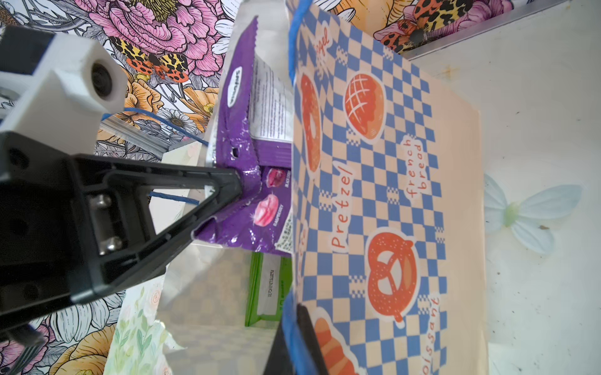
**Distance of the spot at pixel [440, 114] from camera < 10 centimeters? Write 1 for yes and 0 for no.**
0

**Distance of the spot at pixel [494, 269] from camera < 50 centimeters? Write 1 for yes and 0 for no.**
1

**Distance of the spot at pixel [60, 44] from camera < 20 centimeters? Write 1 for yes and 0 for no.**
1

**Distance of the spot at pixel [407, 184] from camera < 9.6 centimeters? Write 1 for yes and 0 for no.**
0

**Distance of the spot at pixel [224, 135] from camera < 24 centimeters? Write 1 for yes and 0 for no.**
1

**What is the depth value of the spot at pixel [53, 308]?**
Around 93 millimeters.

